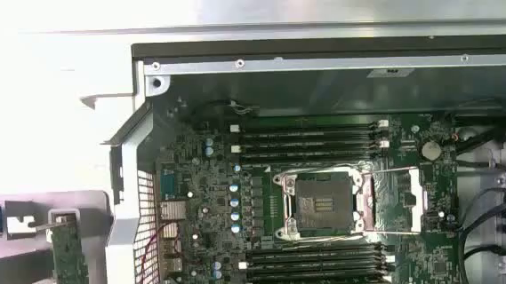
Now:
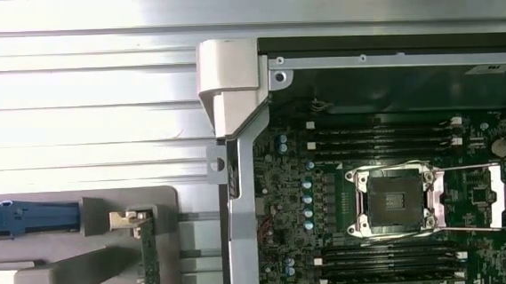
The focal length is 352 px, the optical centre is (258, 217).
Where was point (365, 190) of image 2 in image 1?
[293, 193]
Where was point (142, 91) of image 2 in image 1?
[73, 94]
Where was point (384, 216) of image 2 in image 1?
[313, 219]
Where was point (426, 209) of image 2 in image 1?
[355, 213]
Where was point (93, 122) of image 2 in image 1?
[24, 124]
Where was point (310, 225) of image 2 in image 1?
[237, 229]
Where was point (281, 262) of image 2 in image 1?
[209, 265]
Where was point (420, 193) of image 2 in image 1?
[349, 196]
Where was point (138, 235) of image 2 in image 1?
[50, 239]
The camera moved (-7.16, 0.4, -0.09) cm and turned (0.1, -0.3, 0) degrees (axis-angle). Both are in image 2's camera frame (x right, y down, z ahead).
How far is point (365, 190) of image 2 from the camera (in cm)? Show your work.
Match in image 1: (293, 193)
Lens distortion: small
Without the rotation = (293, 193) rotated by (-0.1, 0.3, 0) degrees = (295, 194)
Parallax in x = 295 − 365 = -70 px
Pixels from centre = 295 − 258 = 37 px
Depth = (focal length × move right − pixels from centre × move ahead) ÷ parallax = (352 × (-7.16) − 37 × (-0.09)) ÷ (-70) = (-2520.32 − (-3.33)) ÷ (-70) = -2516.99 ÷ (-70) = 36.0 cm
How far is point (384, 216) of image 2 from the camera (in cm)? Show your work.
Match in image 1: (313, 219)
Lens distortion: small
Without the rotation = (313, 219) rotated by (-0.1, 0.3, 0) degrees = (315, 220)
Parallax in x = 315 − 384 = -69 px
Pixels from centre = 315 − 258 = 57 px
Depth = (focal length × move right − pixels from centre × move ahead) ÷ parallax = (352 × (-7.16) − 57 × (-0.09)) ÷ (-69) = (-2520.32 − (-5.13)) ÷ (-69) = -2515.19 ÷ (-69) = 36.5 cm
